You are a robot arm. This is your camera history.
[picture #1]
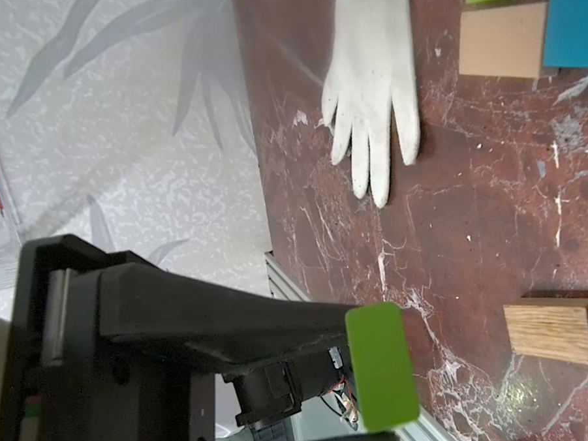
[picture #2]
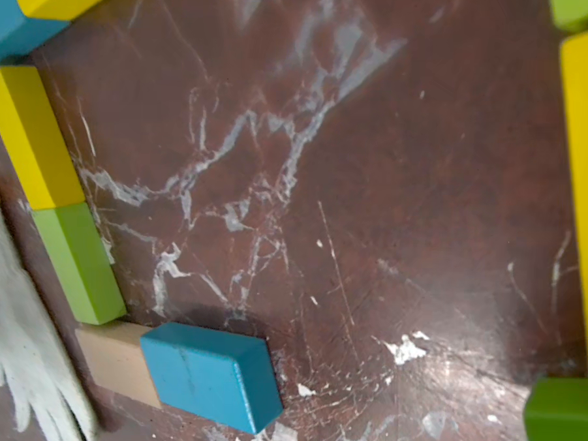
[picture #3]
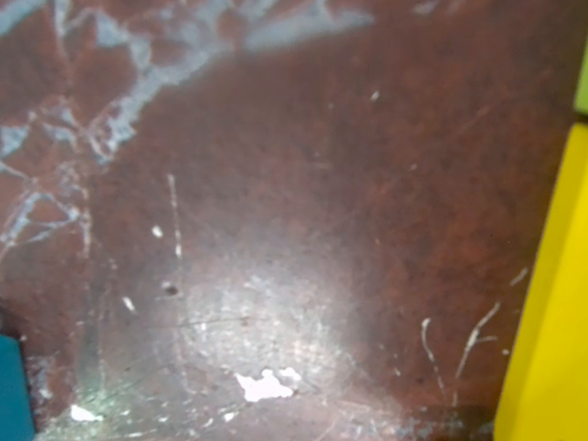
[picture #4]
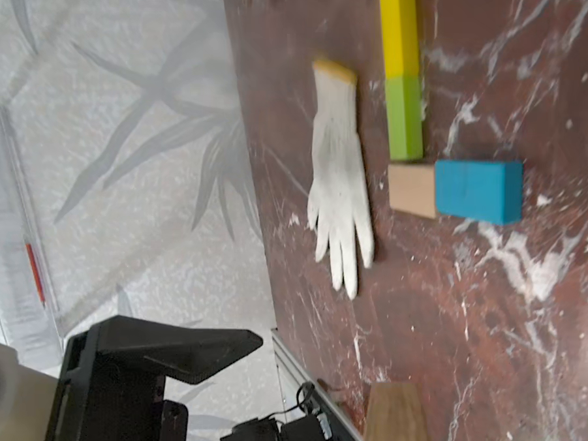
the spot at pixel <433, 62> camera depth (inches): 10.9
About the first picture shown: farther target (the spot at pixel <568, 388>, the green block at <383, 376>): spot at pixel <568, 388>
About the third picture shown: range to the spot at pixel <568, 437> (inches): 2.5
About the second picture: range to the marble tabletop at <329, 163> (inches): 4.7
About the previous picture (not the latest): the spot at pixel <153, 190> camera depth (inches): 3.7
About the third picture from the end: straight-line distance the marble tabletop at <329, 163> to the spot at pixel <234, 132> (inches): 1.4
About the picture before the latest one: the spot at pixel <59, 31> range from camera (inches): 3.6
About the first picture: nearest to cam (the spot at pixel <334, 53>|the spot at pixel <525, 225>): spot at pixel <525, 225>
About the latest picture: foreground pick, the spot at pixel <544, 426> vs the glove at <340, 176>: spot at pixel <544, 426>
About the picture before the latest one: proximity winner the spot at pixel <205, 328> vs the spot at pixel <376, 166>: spot at pixel <376, 166>
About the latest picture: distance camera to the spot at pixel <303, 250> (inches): 24.0
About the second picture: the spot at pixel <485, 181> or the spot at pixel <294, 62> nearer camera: spot at pixel <485, 181>
